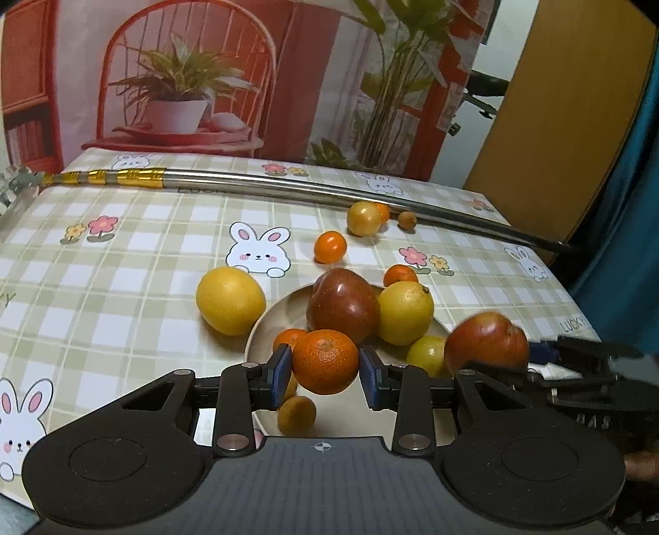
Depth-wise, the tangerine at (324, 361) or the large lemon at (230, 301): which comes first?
The tangerine, it seems.
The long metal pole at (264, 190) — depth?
Its depth is about 40.8 cm.
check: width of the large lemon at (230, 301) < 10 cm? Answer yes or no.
yes
